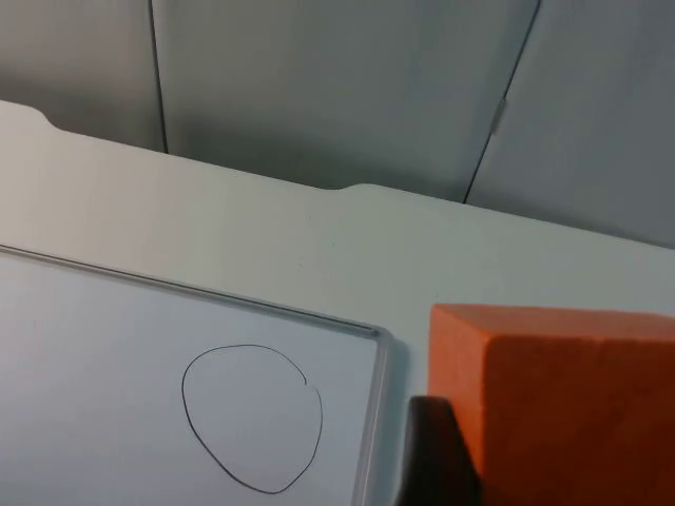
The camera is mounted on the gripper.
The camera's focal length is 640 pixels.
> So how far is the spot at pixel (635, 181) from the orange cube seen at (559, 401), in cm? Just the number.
74.2
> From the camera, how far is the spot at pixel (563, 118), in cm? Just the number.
71.0
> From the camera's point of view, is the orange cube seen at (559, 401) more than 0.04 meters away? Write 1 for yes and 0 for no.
1
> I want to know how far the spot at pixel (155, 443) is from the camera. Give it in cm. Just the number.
53.4
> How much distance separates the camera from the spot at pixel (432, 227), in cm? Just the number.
76.6
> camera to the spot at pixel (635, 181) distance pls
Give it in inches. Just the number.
29.5
